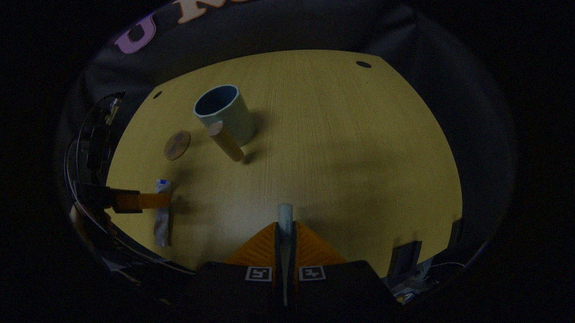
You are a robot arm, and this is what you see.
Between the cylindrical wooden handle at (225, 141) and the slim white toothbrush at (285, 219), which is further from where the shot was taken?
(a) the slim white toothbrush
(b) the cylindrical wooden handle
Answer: b
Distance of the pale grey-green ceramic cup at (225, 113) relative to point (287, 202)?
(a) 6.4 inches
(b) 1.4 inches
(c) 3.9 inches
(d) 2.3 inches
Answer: a
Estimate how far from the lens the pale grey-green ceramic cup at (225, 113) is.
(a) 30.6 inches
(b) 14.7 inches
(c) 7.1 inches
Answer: c
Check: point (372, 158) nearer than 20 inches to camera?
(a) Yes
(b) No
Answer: a
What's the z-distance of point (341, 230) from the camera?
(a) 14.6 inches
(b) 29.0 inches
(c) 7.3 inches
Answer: c
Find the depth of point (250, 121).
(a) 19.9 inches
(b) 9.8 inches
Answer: b
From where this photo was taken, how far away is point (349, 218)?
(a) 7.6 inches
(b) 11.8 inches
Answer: a
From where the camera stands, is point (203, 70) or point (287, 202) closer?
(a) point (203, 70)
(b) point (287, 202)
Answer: b
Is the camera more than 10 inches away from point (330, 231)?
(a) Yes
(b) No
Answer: b
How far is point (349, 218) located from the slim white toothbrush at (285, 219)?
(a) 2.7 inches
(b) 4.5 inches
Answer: b
